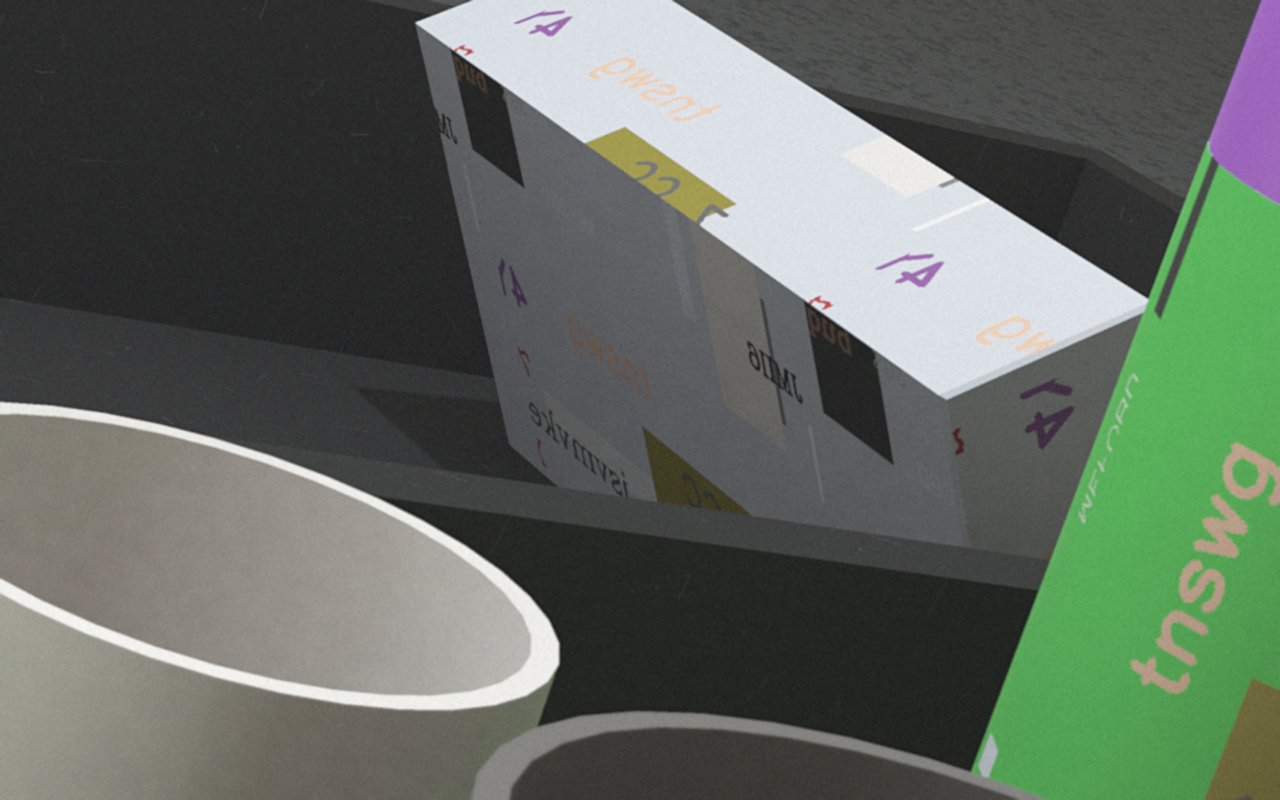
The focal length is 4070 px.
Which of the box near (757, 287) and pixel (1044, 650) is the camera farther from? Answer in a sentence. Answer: Of the pair the box near (757, 287) and pixel (1044, 650), the one farther out is the box near (757, 287).
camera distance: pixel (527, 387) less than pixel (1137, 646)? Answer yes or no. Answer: no
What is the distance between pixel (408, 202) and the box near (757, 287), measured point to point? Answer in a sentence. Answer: A string stretched from pixel (408, 202) to the box near (757, 287) would measure 176 millimetres.
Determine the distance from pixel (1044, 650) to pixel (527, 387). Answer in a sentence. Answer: The distance from pixel (1044, 650) to pixel (527, 387) is 326 millimetres.
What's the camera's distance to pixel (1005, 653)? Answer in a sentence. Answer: Judging by eye, pixel (1005, 653) is 548 millimetres from the camera.
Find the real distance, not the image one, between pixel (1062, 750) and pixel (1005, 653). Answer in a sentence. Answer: In the real scene, pixel (1062, 750) and pixel (1005, 653) are separated by 98 millimetres, point to point.
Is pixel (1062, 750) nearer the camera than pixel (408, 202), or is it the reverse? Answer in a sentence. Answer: In this photo, of pixel (1062, 750) and pixel (408, 202), the one closer to the camera is pixel (1062, 750).
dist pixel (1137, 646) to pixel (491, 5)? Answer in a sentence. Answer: distance from pixel (1137, 646) to pixel (491, 5) is roughly 337 millimetres
